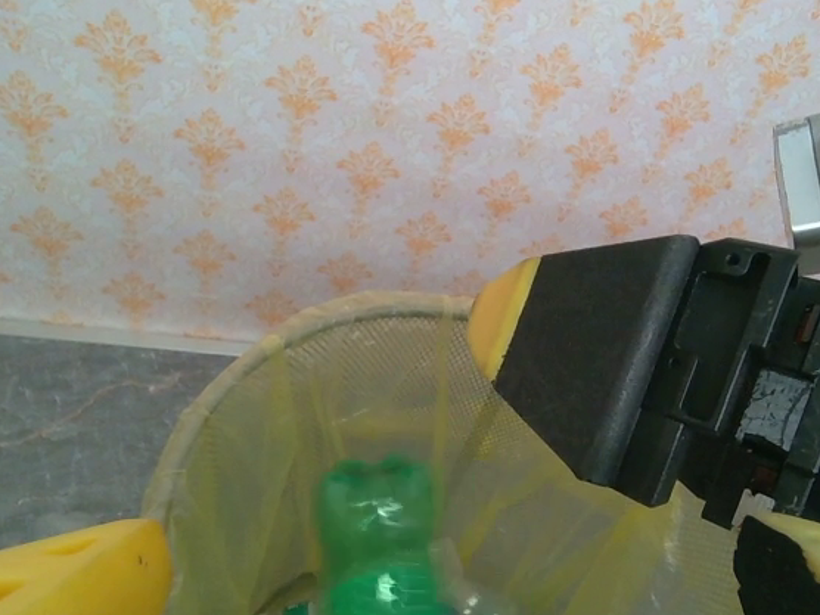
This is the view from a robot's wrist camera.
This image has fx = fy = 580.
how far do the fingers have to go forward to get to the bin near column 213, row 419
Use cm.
12.9
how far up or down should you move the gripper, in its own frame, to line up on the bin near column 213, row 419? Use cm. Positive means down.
6.5
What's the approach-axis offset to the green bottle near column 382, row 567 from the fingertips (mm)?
199
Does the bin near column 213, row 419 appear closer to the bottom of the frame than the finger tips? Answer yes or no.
No.
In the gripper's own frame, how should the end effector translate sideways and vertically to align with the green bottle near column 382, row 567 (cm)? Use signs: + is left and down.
[4.2, 22.7]
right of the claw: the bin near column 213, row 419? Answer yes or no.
No.
